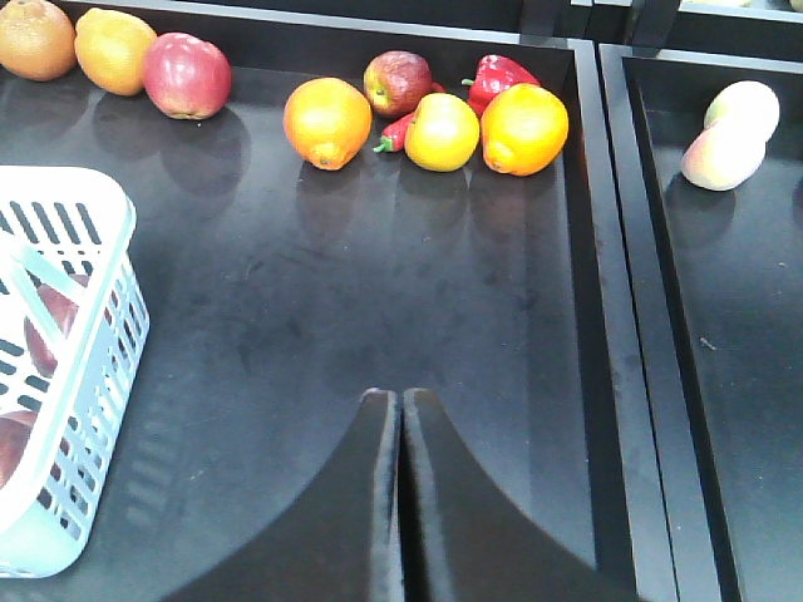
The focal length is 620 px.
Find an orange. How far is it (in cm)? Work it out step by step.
Location: (328, 113)
Edge pixels: (292, 93), (360, 147)
Span in the image = sqrt((360 - 292)**2 + (147 - 93)**2) = 87 px
Real span ~ 8.9 cm
Distance from the camera = focal length * real span / span in the image = 620 * 8.9 / 87 = 63.4 cm
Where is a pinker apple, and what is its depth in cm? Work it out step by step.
Location: (185, 72)
Edge pixels: (187, 34), (187, 118)
Span in the image = 118 - 34 = 84 px
Real span ~ 8.8 cm
Distance from the camera = focal length * real span / span in the image = 620 * 8.8 / 84 = 65.0 cm
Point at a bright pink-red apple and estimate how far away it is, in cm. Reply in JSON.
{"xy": [397, 78], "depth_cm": 69.4}
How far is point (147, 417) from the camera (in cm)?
49.9
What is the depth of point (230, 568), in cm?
6.3
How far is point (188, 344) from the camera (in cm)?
54.3
